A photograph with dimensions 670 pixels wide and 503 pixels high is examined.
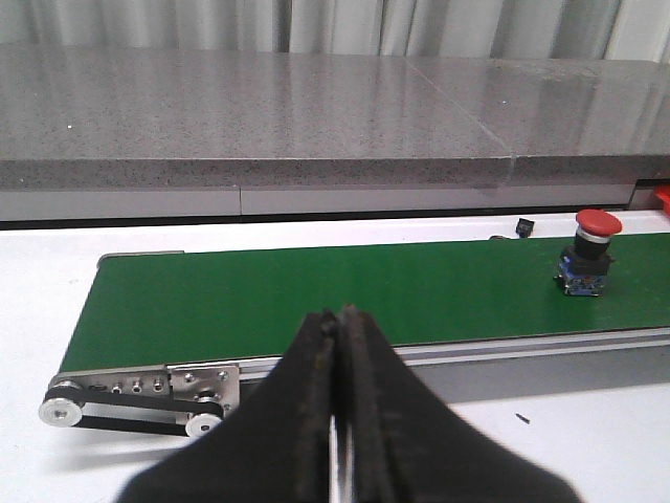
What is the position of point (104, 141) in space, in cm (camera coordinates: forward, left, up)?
(66.5, 29.8, 11.1)

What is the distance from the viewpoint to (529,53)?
1318 millimetres

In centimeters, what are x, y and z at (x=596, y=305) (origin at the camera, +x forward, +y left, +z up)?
(46.6, -23.4, -6.9)

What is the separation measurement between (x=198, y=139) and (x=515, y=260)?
0.43m

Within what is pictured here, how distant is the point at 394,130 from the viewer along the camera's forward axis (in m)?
0.77

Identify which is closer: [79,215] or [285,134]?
[79,215]

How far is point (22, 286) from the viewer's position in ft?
1.82

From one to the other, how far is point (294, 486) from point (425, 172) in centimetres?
65.7

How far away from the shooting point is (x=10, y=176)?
2.011 feet

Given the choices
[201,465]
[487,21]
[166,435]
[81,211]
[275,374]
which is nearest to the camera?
[201,465]

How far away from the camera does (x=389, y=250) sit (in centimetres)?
52.8

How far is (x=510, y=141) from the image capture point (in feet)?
2.47

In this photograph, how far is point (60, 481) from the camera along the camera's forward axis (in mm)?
370

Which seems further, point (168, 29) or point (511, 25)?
point (511, 25)

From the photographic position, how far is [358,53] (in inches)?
48.01

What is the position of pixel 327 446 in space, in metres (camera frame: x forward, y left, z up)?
(0.077, 0.001, -0.033)

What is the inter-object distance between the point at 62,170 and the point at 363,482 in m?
0.65

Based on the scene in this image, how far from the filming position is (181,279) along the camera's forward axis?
47.0 centimetres

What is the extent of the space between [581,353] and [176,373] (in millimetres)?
348

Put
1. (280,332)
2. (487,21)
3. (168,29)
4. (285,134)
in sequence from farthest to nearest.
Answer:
(487,21), (168,29), (285,134), (280,332)

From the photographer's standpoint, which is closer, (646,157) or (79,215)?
(79,215)

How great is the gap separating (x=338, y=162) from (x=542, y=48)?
2.990ft

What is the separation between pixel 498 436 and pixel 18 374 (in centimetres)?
41.5
